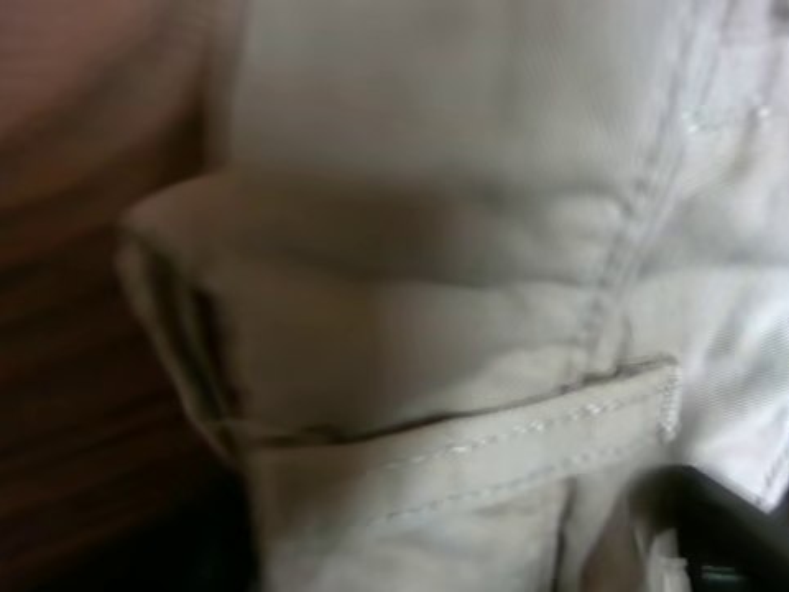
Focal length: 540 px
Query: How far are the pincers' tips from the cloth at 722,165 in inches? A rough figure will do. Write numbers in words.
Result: Three inches
